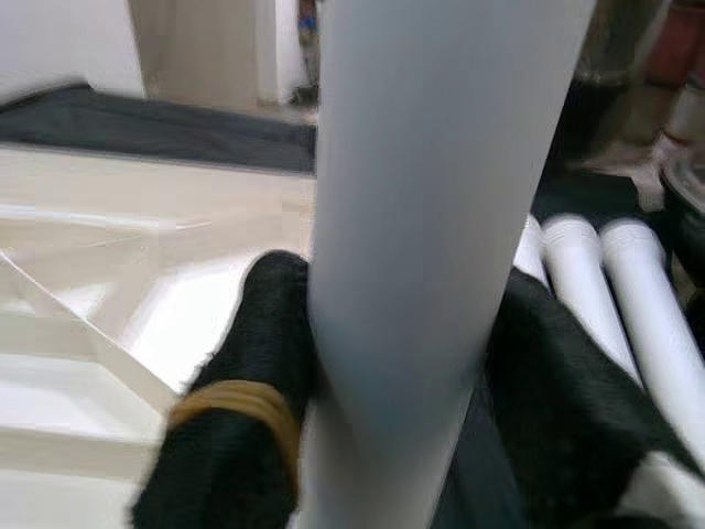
**Checking: how far is the cream tabletop panel @ (x=100, y=365) from my camera right now?
[A] 24.9 centimeters [B] 9.1 centimeters [C] 41.3 centimeters [D] 15.0 centimeters**
[A] 24.9 centimeters

**Checking: how far is the surface at (x=556, y=378) from my camera right now?
[A] 10.0 centimeters [B] 6.1 centimeters [C] 16.2 centimeters**
[B] 6.1 centimeters

**Checking: how far is the thick white leg tube @ (x=441, y=220) from my camera right now?
[A] 5.9 centimeters [B] 3.1 centimeters [C] 11.1 centimeters**
[A] 5.9 centimeters

